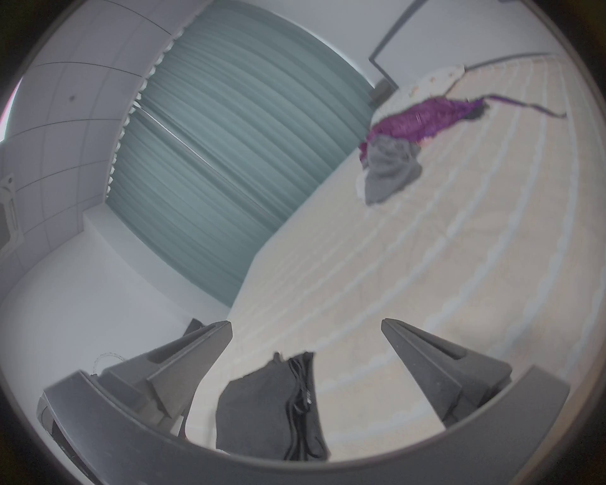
Work out whether point <298, 236> or point <216, 308> is the more distant one. Answer: Point <216, 308>.
Find the distance between point <290, 254> and the camera. Answer: 0.73 m.
What distance separates point <280, 105> from the camera? Answer: 1.23 m.
Say the depth of point <306, 92>. Answer: 1.17 m.
Tell me the distance from the viewpoint to point <229, 128>. Answer: 1.31 m.
What's the distance to point <169, 312> from the camera position? Answer: 1.85 m.
